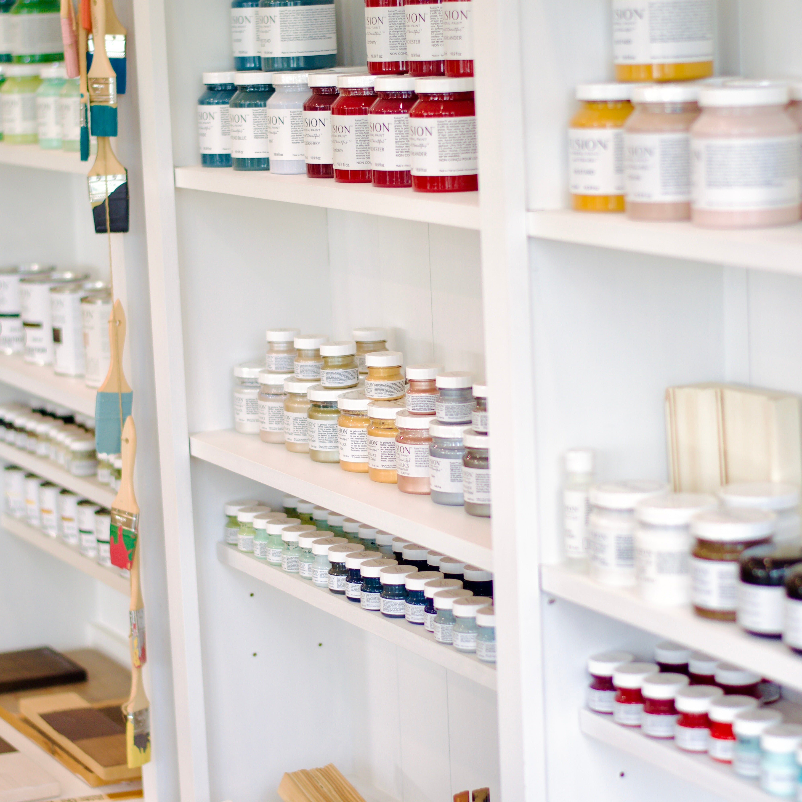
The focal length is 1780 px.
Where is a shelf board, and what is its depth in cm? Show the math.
Pixel: (334, 194)
Edges: (176, 175), (476, 213)
Apparent span = sqrt((476 - 176)**2 + (213 - 175)**2) = 302 px
Real span ~ 32.7 cm
Depth = focal length * real span / apparent span = 1780 * 32.7 / 302 = 192.7 cm
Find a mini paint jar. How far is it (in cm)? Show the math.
Pixel: (411, 452)
Edges: (408, 396), (416, 494)
Apparent span = sqrt((416 - 408)**2 + (494 - 396)**2) = 98 px
Real span ~ 11.0 cm
Depth = focal length * real span / apparent span = 1780 * 11.0 / 98 = 199.8 cm
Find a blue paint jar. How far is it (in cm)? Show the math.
Pixel: (250, 120)
Edges: (248, 169), (252, 72)
Apparent span = sqrt((252 - 248)**2 + (169 - 72)**2) = 97 px
Real span ~ 11.7 cm
Depth = focal length * real span / apparent span = 1780 * 11.7 / 97 = 214.7 cm
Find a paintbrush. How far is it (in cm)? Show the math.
Pixel: (112, 390)
Edges: (107, 452), (119, 300)
Apparent span = sqrt((119 - 107)**2 + (452 - 300)**2) = 152 px
Real span ~ 20.2 cm
Depth = focal length * real span / apparent span = 1780 * 20.2 / 152 = 236.6 cm
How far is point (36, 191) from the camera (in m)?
3.109
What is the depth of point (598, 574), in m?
1.691
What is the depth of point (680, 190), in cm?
157.7
